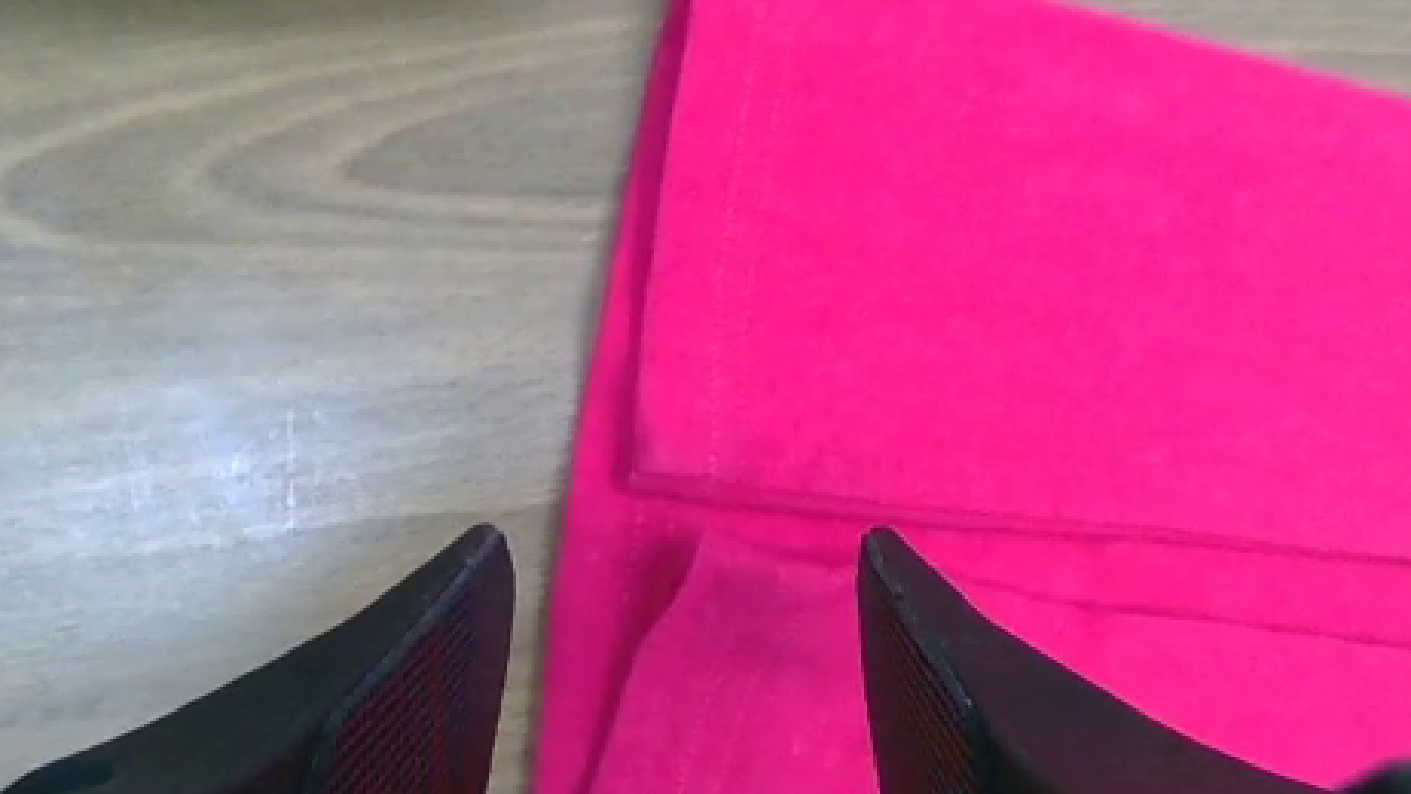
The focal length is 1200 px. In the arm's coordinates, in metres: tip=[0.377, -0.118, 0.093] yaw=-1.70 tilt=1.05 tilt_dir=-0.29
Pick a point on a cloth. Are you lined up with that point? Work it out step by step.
Cloth: pixel (1275, 383)
Spot straight below the gripper: (585, 568)
Error right in the picture ≈ 0.151 m
Error up in the picture ≈ 0.040 m
Picture right, in the arm's axes = (cos(yaw), sin(yaw)) = (cos(-1.70), sin(-1.70)) = (-0.129, -0.992)
Picture up, in the arm's axes = (-sin(yaw), cos(yaw)) = (0.992, -0.129)
Move = error right × picture right + error up × picture up = 0.151 × (-0.129, -0.992) + 0.040 × (0.992, -0.129) = (0.020, -0.155) m
Goal = tip + move = (0.377, -0.118) + (0.020, -0.155) = (0.397, -0.273) m
Distance to move = √(0.020² + (-0.155)²) = 0.156 m
Lined up (within 0.02 m)? 0.156 ≥ 0.02, so no
